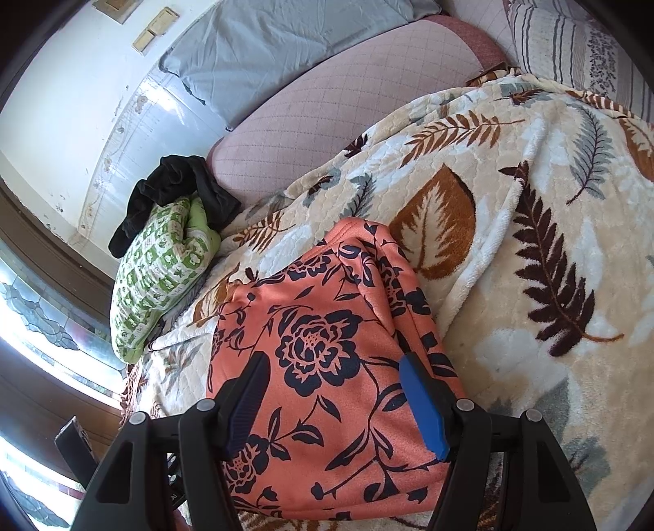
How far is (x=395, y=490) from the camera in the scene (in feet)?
0.31

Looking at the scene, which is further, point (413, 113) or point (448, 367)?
point (413, 113)

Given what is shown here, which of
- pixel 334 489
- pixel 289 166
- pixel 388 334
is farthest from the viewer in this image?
pixel 289 166

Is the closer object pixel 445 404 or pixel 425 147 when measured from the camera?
pixel 445 404

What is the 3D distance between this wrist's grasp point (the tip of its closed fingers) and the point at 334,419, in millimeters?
51

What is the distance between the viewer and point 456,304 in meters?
0.17

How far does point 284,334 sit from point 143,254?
1.556 feet

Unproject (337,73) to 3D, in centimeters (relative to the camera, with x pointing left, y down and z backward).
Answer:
(-1.2, -41.5, -35.3)

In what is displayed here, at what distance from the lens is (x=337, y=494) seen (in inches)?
4.25

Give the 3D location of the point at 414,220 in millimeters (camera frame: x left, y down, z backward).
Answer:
(-91, -74, -258)

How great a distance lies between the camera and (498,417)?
0.07 m

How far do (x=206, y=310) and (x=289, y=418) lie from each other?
1.143ft

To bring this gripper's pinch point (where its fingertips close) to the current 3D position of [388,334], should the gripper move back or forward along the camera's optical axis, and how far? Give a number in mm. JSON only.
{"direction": "forward", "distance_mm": 28}

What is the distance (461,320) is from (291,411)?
147 mm

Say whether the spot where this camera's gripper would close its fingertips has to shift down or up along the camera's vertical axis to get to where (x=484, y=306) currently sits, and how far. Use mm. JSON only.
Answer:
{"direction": "up", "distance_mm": 21}

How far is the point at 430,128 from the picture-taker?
0.32 metres

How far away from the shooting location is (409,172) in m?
0.30

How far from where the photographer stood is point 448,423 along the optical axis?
2.58 inches

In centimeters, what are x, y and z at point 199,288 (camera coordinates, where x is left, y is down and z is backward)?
(30.3, 0.2, -51.9)

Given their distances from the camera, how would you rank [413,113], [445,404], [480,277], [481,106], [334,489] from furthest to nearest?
[413,113], [481,106], [480,277], [334,489], [445,404]

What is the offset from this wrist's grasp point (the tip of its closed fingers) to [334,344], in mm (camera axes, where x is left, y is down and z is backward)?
(-1, 2, -35)

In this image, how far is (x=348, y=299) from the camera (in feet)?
0.65

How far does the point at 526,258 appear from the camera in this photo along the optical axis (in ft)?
0.53

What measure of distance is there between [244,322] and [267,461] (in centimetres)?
16.5

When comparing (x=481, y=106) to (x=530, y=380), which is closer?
(x=530, y=380)

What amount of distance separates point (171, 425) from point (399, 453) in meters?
0.11

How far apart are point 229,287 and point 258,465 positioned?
23.8 centimetres
